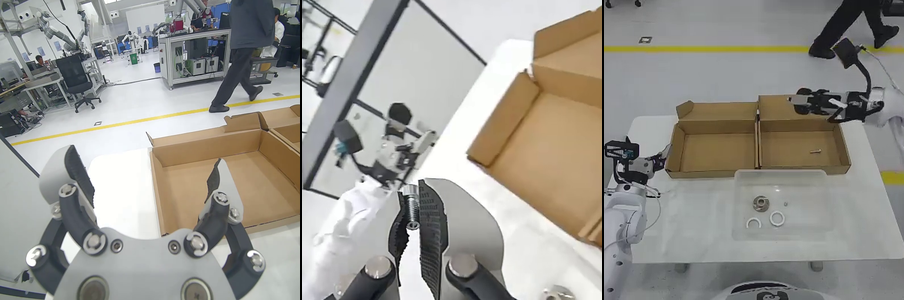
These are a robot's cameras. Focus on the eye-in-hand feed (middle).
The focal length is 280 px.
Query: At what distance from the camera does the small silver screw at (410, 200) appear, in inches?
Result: 4.8 inches
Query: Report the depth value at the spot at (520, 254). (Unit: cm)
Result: 50.0 centimetres
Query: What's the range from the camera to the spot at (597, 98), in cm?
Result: 52.0 centimetres
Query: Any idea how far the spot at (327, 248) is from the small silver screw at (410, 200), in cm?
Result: 47.9 centimetres
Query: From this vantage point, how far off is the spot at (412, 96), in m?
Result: 0.987 metres
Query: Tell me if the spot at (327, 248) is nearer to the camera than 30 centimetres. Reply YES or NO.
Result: NO
